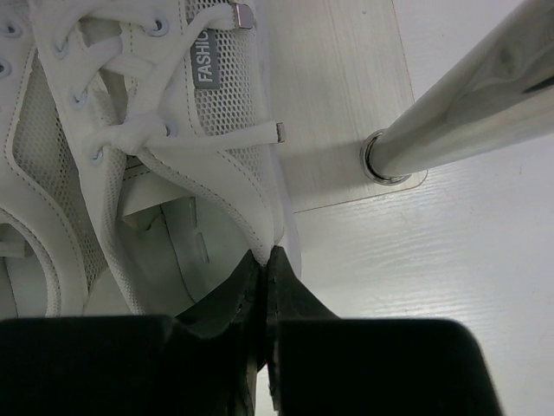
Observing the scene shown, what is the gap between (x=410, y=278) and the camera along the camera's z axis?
0.828ft

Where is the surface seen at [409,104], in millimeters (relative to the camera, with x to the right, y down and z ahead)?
(72, -58, 188)

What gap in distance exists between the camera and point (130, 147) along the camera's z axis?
0.117 metres

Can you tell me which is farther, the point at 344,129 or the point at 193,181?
the point at 344,129

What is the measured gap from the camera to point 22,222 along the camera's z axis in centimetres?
13.2

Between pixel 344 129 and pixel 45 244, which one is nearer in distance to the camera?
pixel 45 244

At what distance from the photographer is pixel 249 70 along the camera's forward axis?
142mm

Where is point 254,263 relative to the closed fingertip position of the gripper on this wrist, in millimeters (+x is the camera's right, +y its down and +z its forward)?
(-3, -1, -29)

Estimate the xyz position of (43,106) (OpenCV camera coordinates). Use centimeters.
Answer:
(-9.5, -4.2, 13.7)

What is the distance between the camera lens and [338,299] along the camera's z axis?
25.7cm

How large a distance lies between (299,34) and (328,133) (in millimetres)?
59

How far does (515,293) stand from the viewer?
0.246 metres

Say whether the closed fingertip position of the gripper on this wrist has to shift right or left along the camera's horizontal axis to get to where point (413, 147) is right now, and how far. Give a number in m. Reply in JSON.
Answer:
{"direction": "right", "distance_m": 0.057}

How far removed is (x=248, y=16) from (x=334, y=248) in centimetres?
16.9

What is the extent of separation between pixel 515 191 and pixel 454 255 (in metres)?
0.063

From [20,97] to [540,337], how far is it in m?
0.341

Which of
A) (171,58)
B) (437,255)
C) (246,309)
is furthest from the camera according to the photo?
(437,255)

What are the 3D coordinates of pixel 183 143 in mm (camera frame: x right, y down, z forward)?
(-34, -24, 123)

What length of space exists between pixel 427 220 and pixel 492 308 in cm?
7.9

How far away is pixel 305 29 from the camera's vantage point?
193 mm

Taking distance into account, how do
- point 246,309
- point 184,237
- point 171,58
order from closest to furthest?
point 246,309
point 171,58
point 184,237

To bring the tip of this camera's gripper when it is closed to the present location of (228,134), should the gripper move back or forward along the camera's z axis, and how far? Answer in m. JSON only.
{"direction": "back", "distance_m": 0.019}

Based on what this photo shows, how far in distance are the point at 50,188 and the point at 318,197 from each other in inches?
5.06

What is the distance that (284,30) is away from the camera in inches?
7.64

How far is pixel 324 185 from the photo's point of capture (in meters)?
0.193

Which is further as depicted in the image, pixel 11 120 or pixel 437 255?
pixel 437 255

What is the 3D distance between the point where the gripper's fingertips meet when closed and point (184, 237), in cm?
5.4
